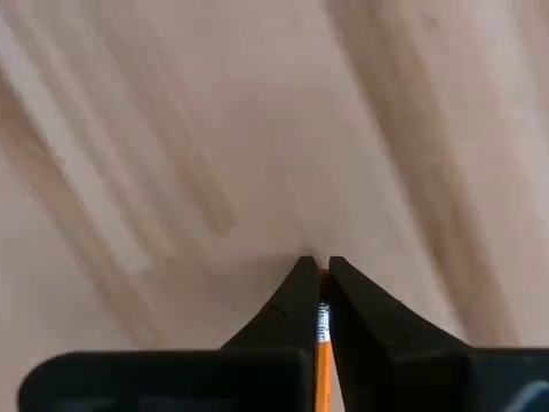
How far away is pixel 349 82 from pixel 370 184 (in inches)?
1.10

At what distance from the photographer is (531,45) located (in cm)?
9.3

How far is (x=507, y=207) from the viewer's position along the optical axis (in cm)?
10.2

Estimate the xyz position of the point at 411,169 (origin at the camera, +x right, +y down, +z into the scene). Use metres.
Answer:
(0.038, -0.010, 0.101)

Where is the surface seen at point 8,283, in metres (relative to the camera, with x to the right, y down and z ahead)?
(-0.080, 0.023, 0.114)

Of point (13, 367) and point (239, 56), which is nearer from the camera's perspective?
point (239, 56)

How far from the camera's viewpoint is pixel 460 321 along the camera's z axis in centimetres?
10.9

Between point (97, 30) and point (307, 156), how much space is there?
0.06 metres

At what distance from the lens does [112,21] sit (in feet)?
0.32

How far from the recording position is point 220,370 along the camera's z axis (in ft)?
0.12

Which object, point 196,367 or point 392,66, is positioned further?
point 392,66

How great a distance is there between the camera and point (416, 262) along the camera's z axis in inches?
4.19

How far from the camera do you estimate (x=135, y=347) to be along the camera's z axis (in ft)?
0.38

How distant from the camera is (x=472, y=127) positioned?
98 mm

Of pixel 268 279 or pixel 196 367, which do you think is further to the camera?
pixel 268 279

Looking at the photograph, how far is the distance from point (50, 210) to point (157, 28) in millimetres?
59

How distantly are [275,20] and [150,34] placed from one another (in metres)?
0.03

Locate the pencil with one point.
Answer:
[323,355]
